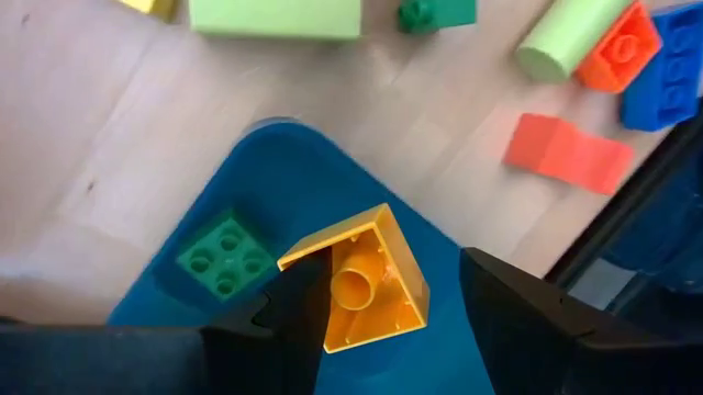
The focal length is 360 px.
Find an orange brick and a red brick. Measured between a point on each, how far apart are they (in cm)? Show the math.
Orange brick: at (621, 49), depth: about 18.7 cm
Red brick: at (569, 154), depth: about 20.1 cm
Offset in the image plane: about 5.7 cm
Depth offset = 20.1 - 18.7 = 1.4 cm
Distance = sqrt(offset in the image plane^2 + depth offset^2) = sqrt(5.7^2 + 1.4^2) = 5.9 cm
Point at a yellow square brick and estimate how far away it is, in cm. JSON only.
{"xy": [363, 282], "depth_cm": 10.4}
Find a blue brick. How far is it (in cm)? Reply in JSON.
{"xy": [670, 76], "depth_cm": 20.0}
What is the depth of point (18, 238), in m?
0.153
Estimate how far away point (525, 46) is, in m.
0.177
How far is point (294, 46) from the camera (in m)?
0.158
